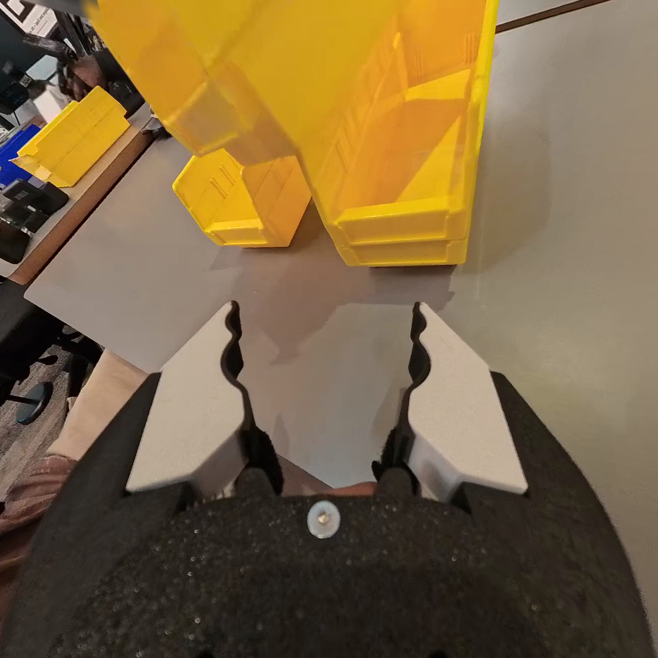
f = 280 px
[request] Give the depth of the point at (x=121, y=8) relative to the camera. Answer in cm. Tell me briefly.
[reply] Looks like 13.5 cm.
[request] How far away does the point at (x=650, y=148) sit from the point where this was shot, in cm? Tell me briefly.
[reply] The depth is 21.5 cm.
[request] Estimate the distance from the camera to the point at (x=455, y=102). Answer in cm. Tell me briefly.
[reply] Maybe 29.6 cm.
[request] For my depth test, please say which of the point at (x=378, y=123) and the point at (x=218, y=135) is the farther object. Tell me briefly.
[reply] The more distant is the point at (x=378, y=123).
